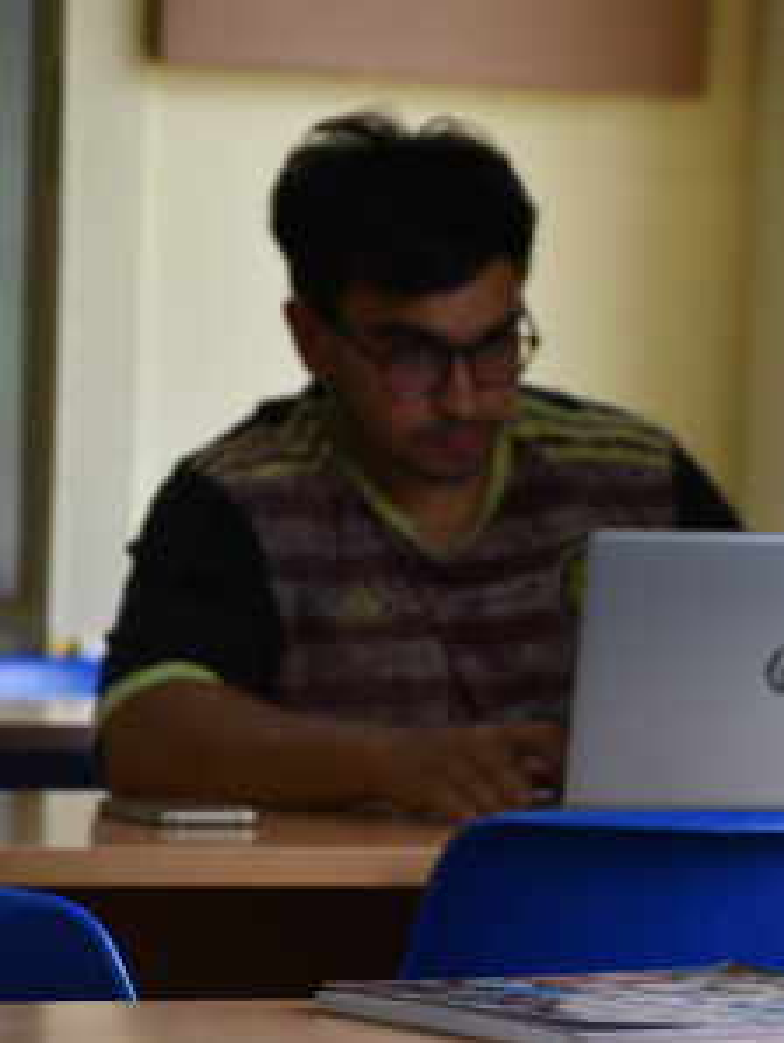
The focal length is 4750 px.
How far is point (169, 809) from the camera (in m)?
4.036
